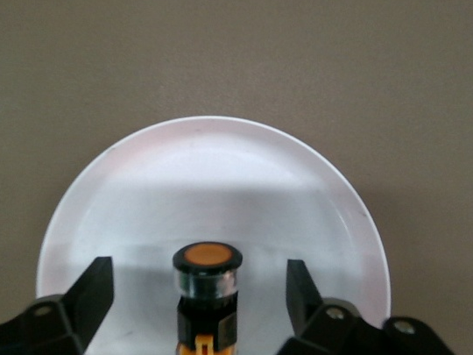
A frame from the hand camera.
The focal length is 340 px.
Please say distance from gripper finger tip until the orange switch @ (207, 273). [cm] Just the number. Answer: 0.6
